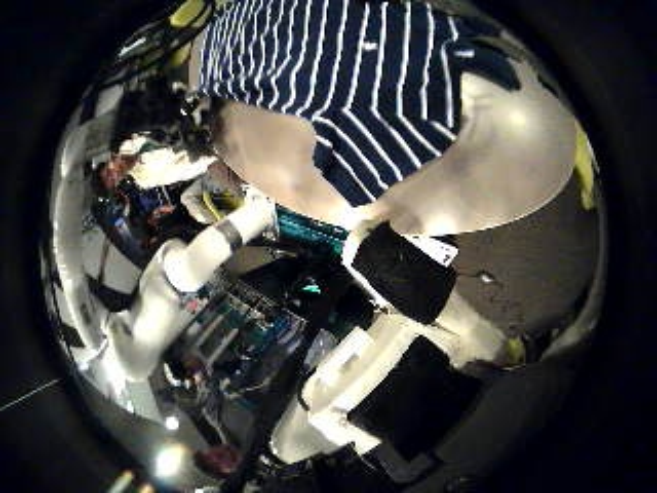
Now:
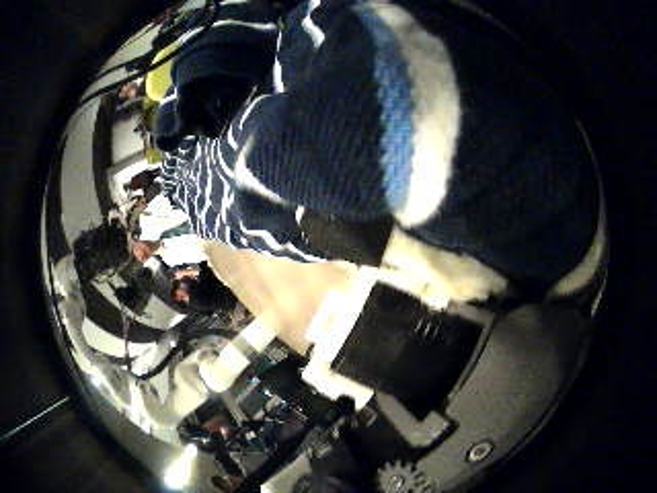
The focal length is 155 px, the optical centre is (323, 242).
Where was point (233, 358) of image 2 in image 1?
[212, 243]
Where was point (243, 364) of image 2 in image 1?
[223, 254]
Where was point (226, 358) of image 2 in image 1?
[204, 243]
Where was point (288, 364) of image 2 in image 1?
[275, 264]
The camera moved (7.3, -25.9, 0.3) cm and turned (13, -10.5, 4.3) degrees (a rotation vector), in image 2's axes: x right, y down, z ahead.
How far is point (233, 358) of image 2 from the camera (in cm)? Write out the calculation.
Match in image 1: (212, 243)
Lens distortion: too large to triangulate
Depth ≈ 35.8 cm
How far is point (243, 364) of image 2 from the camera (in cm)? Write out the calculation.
Match in image 1: (223, 254)
Lens distortion: too large to triangulate
Depth ≈ 36.9 cm
